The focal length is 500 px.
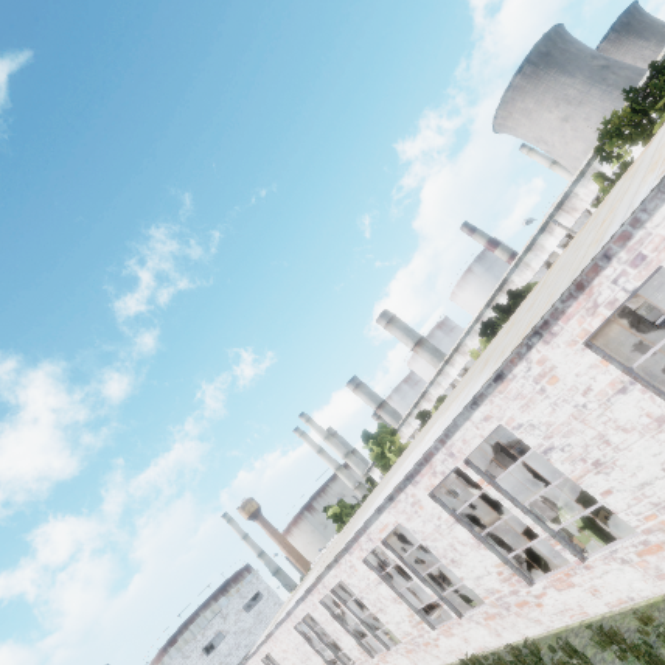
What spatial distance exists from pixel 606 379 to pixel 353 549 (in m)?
11.6

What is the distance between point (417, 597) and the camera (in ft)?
94.7

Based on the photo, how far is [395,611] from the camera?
17325mm

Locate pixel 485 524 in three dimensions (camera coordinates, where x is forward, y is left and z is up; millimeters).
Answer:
(28092, -8466, -10890)

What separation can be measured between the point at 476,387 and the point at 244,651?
59.1 m

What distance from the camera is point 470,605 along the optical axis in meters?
16.1

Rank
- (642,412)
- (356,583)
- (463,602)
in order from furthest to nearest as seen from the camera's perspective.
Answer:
(356,583) → (463,602) → (642,412)

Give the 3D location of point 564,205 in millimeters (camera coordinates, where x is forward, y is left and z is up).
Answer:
(41041, -17864, 9651)

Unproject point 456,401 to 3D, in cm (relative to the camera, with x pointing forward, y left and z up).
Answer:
(1370, -328, -194)

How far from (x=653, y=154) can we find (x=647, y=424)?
15.7ft

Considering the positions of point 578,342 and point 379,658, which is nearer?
point 578,342

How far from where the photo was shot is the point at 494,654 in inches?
505

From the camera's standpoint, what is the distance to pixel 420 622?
1654 centimetres

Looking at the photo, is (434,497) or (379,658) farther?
(379,658)

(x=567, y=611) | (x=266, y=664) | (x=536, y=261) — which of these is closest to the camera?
(x=567, y=611)

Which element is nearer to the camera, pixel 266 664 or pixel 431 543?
pixel 431 543

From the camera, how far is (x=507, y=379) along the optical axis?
9.88m

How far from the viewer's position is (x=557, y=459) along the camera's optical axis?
10.00 m

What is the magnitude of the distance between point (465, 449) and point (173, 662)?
58003 mm

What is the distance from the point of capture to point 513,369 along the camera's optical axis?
967 cm

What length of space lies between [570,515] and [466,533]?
2563 mm

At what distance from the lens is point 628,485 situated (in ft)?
30.5

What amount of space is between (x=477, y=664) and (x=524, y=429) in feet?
27.7
